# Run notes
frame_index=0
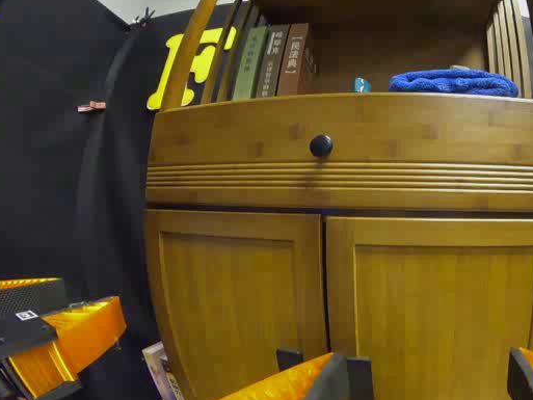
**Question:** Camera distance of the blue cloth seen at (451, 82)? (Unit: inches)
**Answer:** 16.0 inches.

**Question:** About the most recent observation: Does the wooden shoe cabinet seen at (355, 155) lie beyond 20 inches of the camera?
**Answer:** No.

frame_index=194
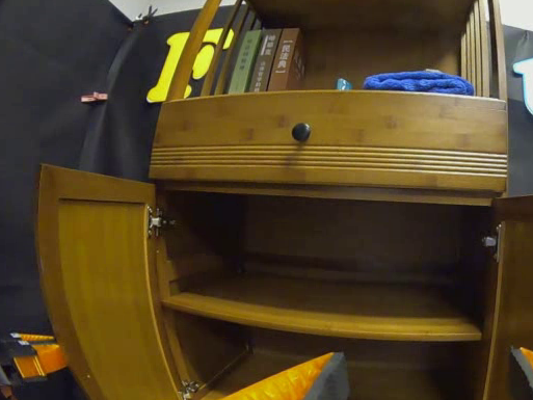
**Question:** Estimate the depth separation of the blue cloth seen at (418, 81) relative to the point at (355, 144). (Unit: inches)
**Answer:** 2.8 inches.

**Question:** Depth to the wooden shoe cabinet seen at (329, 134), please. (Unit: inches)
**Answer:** 17.7 inches.

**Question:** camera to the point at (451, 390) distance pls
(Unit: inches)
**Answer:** 24.3 inches.

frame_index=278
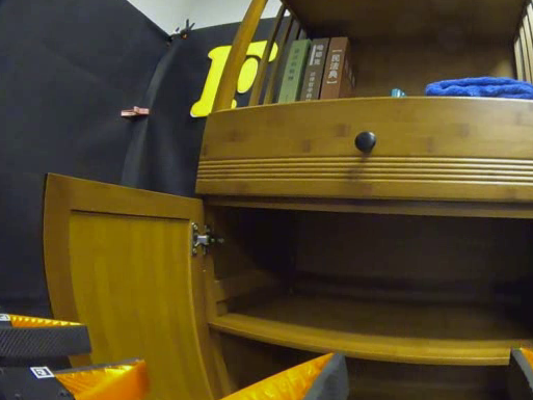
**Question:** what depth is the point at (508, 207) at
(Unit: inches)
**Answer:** 12.3 inches.

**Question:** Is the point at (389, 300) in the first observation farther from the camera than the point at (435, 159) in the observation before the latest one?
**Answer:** No.

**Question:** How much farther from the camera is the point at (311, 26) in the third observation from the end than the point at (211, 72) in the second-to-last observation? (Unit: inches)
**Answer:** 4.3 inches.

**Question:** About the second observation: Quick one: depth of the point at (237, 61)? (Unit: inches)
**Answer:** 29.4 inches.

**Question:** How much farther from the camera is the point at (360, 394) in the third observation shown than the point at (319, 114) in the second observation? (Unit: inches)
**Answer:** 10.4 inches.

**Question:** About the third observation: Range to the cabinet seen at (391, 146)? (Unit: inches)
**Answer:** 15.2 inches.

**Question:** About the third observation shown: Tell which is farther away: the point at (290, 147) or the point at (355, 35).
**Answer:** The point at (355, 35).

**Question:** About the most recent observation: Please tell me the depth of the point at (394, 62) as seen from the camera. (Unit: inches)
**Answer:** 32.1 inches.

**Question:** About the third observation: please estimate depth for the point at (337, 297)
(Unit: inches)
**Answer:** 29.9 inches.

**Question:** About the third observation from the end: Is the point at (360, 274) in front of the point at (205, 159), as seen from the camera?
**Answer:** Yes.

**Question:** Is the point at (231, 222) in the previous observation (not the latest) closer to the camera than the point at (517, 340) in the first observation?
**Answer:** No.

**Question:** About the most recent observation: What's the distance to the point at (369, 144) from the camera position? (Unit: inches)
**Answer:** 15.1 inches.

